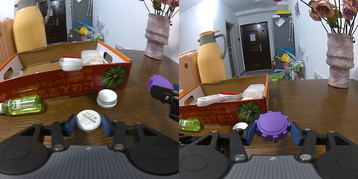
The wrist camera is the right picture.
| range to the purple knob at (272, 128) | 5.2 inches |
| the vase at (339, 61) distance from viewpoint | 14.8 inches |
| estimated depth of the spot at pixel (322, 47) | 41.1 inches |
| depth difference (the spot at pixel (345, 67) farther than the spot at pixel (270, 151)) | 7.5 inches |
| farther target (the spot at pixel (279, 131), the spot at pixel (312, 40)) | the spot at pixel (312, 40) |
| depth of the spot at pixel (238, 136) | 3.3 inches |
